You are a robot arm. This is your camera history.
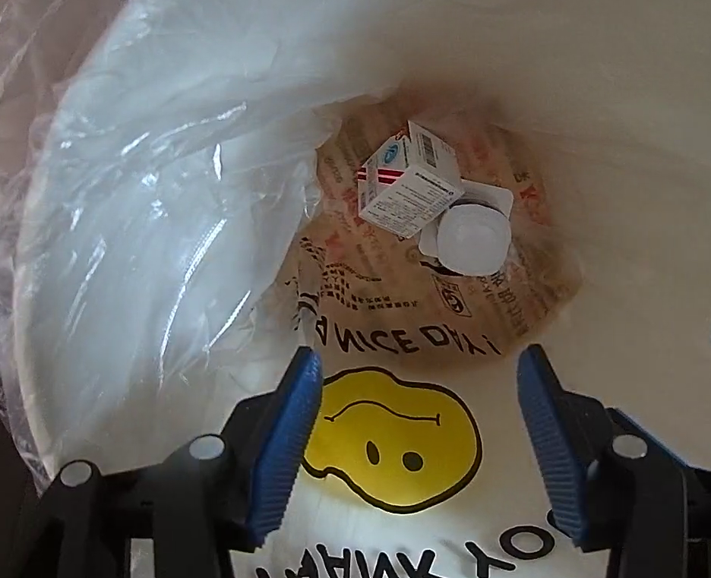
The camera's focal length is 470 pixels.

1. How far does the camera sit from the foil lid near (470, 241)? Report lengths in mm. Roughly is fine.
282
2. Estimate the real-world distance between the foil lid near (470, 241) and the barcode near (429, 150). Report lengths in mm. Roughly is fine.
62
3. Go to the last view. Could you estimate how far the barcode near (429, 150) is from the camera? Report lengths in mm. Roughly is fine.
273
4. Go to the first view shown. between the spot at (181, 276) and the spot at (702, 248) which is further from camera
spot at (702, 248)
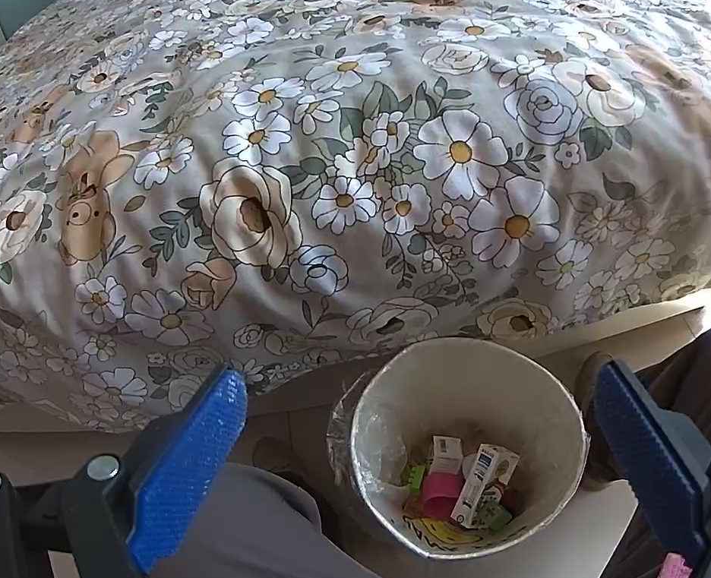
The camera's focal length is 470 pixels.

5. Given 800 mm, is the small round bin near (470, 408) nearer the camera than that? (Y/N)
Y
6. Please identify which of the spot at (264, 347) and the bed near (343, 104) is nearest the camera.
bed near (343, 104)
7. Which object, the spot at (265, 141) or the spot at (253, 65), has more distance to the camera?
spot at (253, 65)
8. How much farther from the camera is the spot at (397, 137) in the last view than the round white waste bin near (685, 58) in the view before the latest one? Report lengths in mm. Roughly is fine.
258
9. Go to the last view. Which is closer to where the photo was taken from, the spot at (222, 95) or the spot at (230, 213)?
spot at (230, 213)
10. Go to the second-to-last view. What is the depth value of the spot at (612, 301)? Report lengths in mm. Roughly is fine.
241
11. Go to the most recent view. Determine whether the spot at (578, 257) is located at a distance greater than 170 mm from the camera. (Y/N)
Y
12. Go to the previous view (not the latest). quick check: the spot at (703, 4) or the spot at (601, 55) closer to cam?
spot at (703, 4)
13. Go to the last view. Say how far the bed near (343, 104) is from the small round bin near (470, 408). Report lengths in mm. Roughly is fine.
443
